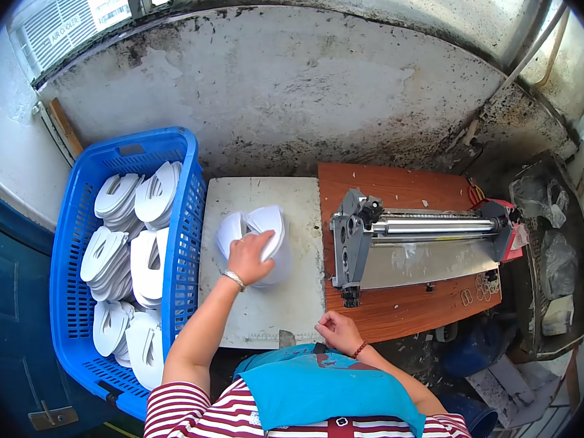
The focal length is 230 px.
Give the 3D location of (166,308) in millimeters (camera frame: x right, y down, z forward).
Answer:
(-266, 190, 394)

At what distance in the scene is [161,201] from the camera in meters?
0.592

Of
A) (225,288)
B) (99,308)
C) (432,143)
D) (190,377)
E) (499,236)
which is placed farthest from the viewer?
(432,143)

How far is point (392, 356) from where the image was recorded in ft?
3.871

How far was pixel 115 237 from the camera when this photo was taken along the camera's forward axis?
595 millimetres

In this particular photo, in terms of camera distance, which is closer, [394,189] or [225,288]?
[225,288]

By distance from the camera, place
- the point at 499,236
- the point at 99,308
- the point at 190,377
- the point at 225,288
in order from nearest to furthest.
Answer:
1. the point at 190,377
2. the point at 225,288
3. the point at 499,236
4. the point at 99,308

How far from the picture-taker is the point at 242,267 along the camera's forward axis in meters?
0.435

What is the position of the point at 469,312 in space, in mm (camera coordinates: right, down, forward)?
(679, 364, 599)

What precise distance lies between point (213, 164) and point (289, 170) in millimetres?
332

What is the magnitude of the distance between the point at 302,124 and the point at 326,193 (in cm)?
25.2

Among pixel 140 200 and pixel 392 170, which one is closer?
pixel 140 200

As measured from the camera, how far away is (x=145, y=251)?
542 mm

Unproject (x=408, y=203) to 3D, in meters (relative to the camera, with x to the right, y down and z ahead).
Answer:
(0.428, -0.054, 0.742)

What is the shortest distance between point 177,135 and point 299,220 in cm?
44.4

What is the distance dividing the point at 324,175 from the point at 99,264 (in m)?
0.854

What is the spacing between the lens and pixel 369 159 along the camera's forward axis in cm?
91.9

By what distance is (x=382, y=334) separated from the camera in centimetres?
57.5

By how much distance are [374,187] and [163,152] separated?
72.9 centimetres

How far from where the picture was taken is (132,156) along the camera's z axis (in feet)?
2.059

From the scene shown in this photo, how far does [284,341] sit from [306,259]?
0.253m

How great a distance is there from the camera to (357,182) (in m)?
0.752

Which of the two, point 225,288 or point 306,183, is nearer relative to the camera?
point 225,288
